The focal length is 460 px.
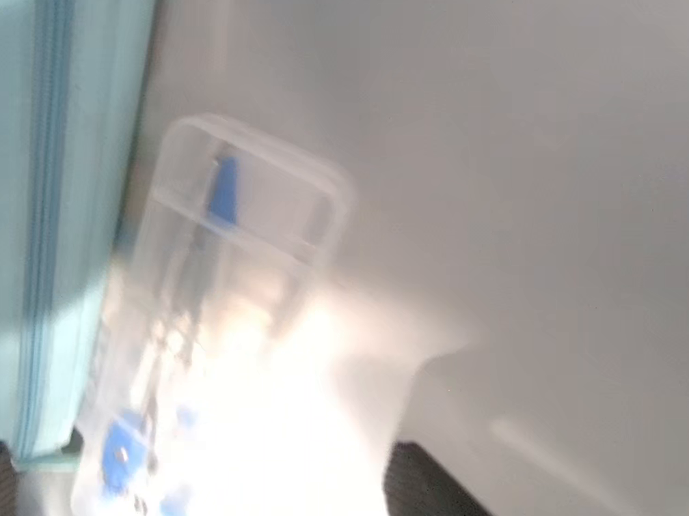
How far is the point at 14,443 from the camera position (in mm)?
141

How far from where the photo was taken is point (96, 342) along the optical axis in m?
0.144

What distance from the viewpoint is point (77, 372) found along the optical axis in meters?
0.142

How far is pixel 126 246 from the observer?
0.455 ft

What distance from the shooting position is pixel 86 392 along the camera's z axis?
15.1 cm

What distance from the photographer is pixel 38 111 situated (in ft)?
0.316

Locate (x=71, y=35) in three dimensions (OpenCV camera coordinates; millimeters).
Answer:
(-63, -49, 92)

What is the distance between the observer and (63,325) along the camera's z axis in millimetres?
130

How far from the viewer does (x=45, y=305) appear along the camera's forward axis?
0.123 meters

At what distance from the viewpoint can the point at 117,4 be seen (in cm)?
9.7

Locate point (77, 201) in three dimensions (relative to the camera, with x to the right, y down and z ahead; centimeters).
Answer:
(-7.5, -1.4, 11.5)
